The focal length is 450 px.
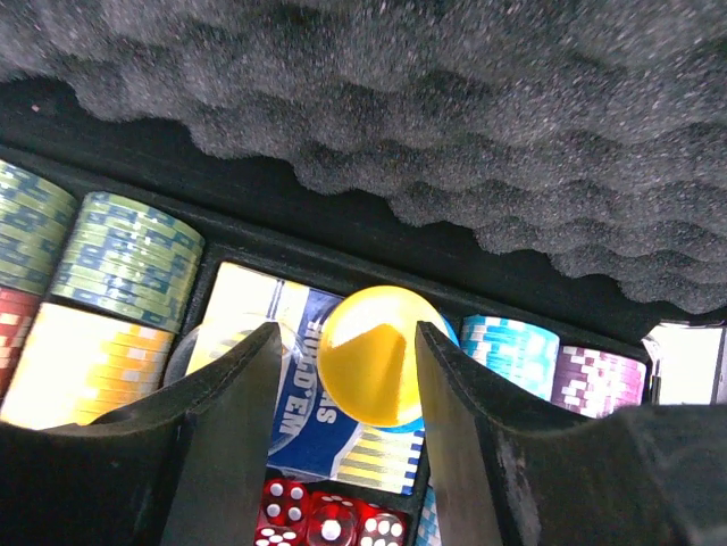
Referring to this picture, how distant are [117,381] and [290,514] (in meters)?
0.074

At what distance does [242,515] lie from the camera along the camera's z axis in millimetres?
96

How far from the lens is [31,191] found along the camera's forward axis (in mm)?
133

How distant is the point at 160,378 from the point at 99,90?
91 millimetres

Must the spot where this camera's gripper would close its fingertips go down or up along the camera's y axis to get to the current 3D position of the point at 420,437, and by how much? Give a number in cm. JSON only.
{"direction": "down", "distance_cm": 4.2}

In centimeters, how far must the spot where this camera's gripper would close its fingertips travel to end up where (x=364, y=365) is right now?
1.5

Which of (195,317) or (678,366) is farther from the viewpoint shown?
(678,366)

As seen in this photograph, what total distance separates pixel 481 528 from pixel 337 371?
0.091m

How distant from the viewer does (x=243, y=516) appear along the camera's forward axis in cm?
9.7

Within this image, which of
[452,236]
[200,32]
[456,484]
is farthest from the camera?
[452,236]

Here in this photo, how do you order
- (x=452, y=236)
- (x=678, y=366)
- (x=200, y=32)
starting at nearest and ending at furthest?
(x=200, y=32) → (x=452, y=236) → (x=678, y=366)

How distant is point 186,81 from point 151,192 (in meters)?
0.040

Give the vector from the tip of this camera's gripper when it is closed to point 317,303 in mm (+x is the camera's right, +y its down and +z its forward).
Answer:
(-12, -9, 17)

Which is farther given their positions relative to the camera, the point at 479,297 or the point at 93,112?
the point at 479,297

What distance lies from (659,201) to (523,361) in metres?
0.071

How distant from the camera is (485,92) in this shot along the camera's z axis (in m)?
0.099

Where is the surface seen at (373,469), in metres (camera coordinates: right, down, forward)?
(0.002, 0.071, 0.163)

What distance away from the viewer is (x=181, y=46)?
108 mm

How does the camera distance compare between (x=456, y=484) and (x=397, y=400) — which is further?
(x=397, y=400)

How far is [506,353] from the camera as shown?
0.543 feet

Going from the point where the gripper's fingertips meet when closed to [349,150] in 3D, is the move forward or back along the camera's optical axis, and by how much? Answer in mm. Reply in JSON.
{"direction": "back", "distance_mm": 20}

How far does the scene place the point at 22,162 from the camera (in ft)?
0.439

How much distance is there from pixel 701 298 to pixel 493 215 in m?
0.095

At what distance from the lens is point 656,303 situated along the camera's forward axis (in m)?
0.186

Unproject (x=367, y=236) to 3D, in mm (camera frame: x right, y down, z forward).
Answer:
(0, -14, 161)

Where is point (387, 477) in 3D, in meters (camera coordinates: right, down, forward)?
(0.008, 0.075, 0.165)

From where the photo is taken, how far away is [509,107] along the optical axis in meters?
0.097
